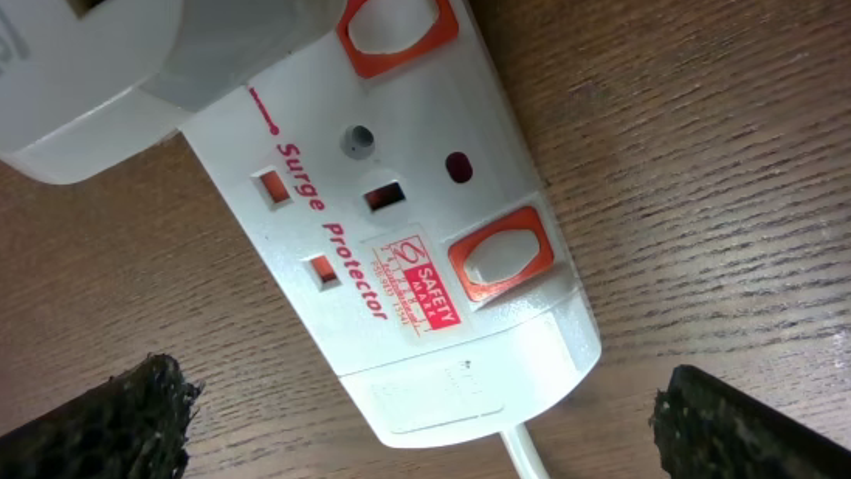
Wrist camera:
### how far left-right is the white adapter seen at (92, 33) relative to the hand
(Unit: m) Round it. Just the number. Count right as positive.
-0.04

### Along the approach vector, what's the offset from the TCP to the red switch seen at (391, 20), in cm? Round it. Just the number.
3

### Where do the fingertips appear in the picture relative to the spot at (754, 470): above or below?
above

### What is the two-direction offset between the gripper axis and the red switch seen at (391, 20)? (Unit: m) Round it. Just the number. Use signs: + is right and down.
[-0.01, -0.06]

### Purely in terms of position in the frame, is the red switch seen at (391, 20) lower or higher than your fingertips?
higher

